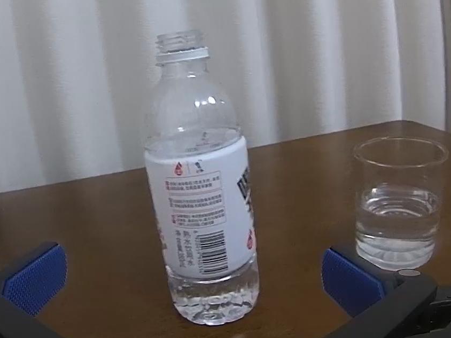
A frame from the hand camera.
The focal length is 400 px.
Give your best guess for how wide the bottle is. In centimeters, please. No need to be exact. 6
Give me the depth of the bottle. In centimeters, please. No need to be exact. 21
